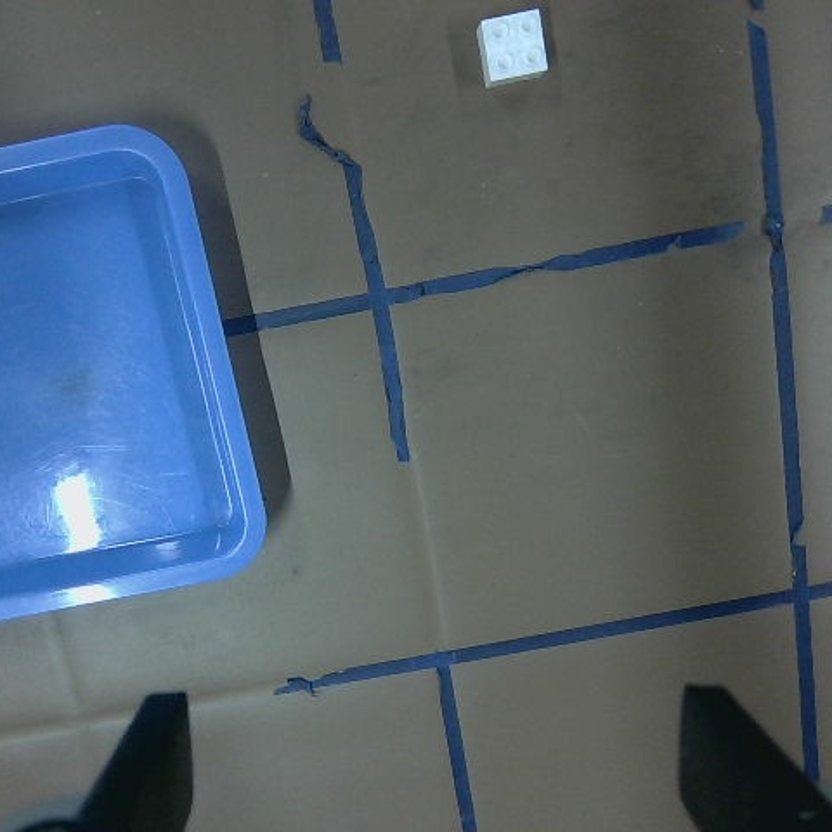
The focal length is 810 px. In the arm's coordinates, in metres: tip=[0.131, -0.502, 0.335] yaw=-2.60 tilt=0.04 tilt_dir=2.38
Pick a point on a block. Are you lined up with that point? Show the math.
Block: at (512, 39)
Going straight down, the gripper lands at: (385, 427)
Gap right in the image ≈ 0.070 m
Gap up in the image ≈ 0.215 m
Image right, in the arm's axes = (cos(yaw), sin(yaw)) = (cos(-2.60), sin(-2.60)) = (-0.857, -0.516)
Image up, in the arm's axes = (-sin(yaw), cos(yaw)) = (0.516, -0.857)
Move = gap right × image right + gap up × image up = 0.070 × (-0.857, -0.516) + 0.215 × (0.516, -0.857) = (0.051, -0.220) m
Target = tip + move = (0.131, -0.502) + (0.051, -0.220) = (0.182, -0.722) m
Distance to move = √(0.051² + (-0.220)²) = 0.226 m
Lined up (within 0.02 m)? 0.226 ≥ 0.02, so no
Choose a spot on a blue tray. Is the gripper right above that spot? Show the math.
Blue tray: at (30, 441)
Going straight down, the gripper lands at: (385, 427)
Gap right in the image ≈ -0.219 m
Gap up in the image ≈ -0.004 m
Image right, in the arm's axes = (cos(yaw), sin(yaw)) = (cos(-2.60), sin(-2.60)) = (-0.857, -0.516)
Image up, in the arm's axes = (-sin(yaw), cos(yaw)) = (0.516, -0.857)
Move = gap right × image right + gap up × image up = -0.219 × (-0.857, -0.516) + (-0.004) × (0.516, -0.857) = (0.186, 0.116) m
Target = tip + move = (0.131, -0.502) + (0.186, 0.116) = (0.317, -0.386) m
Distance to move = √(0.186² + 0.116²) = 0.219 m
Lined up (within 0.02 m)? 0.219 ≥ 0.02, so no
